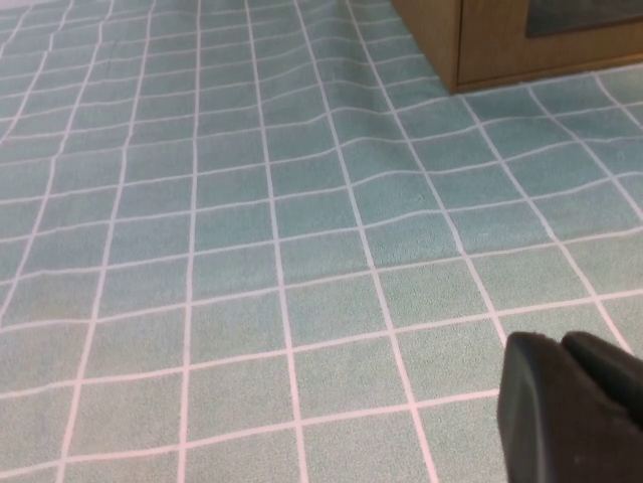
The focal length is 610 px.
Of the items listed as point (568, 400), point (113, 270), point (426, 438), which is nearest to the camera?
point (568, 400)

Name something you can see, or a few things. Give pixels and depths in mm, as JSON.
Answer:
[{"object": "box", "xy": [492, 45], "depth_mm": 409}, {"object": "green checked cloth", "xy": [251, 251], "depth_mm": 327}]

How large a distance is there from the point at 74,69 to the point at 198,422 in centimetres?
37.9

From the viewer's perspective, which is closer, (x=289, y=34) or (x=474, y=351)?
(x=474, y=351)

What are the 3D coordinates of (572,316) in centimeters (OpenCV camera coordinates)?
(11.5, 3.0, 27.5)

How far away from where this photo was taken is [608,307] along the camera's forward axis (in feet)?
0.907

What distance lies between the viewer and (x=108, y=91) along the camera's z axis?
482 millimetres

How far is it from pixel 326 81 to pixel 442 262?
0.209m

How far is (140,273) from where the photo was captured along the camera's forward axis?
0.322m

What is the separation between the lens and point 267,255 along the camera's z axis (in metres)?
0.324

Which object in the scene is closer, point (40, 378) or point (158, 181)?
point (40, 378)

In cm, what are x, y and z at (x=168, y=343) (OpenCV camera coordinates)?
(-6.8, 4.4, 28.5)

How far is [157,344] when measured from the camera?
0.935 feet

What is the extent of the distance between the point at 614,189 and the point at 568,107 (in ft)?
0.291

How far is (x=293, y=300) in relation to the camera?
29.8 centimetres

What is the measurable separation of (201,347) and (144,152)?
0.181 meters

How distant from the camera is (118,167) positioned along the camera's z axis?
0.400 metres

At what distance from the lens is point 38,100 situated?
1.579ft
